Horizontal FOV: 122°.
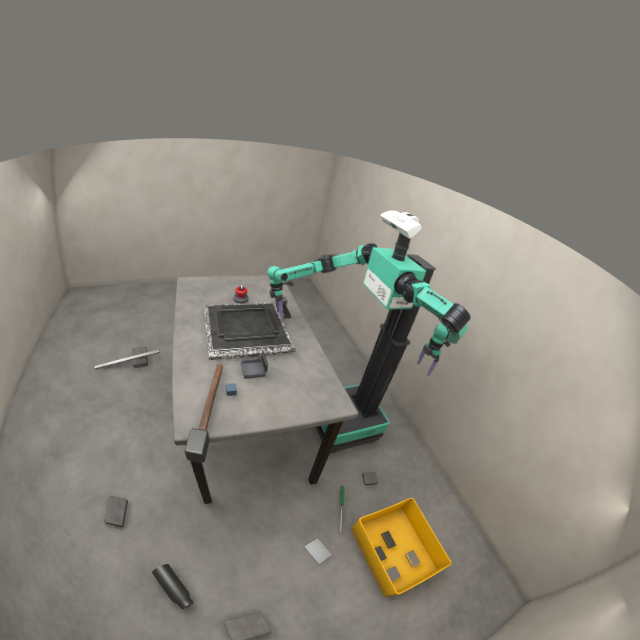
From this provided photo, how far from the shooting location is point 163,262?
10.453 feet

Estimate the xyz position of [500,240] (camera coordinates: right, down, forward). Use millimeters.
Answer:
(1013, -446, 1436)

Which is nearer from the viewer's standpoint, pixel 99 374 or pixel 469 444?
pixel 469 444

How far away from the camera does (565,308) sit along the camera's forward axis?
3.620 ft

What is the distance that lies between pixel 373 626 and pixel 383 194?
10.070ft

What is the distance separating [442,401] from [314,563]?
1.343 meters

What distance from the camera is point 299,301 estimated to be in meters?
3.517

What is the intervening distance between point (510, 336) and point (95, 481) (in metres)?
2.590

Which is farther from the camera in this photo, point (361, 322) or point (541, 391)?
point (361, 322)

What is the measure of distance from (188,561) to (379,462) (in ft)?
4.558

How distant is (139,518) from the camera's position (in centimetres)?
121.7

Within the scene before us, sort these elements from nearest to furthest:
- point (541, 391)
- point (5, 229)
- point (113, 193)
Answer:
point (541, 391) → point (5, 229) → point (113, 193)

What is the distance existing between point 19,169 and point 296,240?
10.633 ft

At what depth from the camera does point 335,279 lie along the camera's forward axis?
3382mm

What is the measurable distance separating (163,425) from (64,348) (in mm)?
1383

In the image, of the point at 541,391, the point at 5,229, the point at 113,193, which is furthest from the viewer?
the point at 113,193

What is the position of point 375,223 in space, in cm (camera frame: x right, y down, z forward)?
(49.9, -86.8, 257.7)

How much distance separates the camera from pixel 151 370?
216.7 cm

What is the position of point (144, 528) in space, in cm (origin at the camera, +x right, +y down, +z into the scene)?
(-97.2, 115.5, 118.0)

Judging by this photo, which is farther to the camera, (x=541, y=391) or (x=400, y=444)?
(x=400, y=444)

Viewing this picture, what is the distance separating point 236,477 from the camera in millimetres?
1623

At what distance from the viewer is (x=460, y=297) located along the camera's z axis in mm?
1759

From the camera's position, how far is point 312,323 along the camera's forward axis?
3.187m
